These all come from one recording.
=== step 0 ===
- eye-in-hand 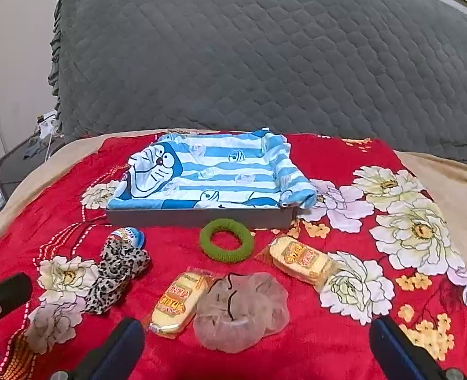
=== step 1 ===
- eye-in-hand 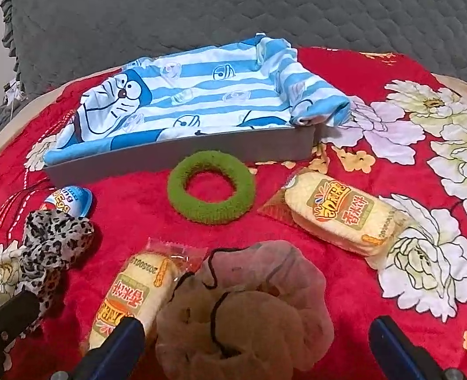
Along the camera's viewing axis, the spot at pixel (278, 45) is 35 cm out.
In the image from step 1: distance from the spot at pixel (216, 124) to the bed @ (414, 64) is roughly 43 cm
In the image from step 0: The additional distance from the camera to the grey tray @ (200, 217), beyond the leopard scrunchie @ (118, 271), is 12 cm.
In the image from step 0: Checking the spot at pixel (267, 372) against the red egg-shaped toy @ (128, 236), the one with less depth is the spot at pixel (267, 372).
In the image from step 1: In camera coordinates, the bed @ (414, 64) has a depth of 41 cm.
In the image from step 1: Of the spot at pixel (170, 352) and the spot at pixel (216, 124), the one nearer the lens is the spot at pixel (170, 352).
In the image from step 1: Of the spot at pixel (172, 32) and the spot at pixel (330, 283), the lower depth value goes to the spot at pixel (330, 283).
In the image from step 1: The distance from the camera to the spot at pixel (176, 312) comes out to 11 cm.
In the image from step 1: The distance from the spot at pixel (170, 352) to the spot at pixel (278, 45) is 39 cm.
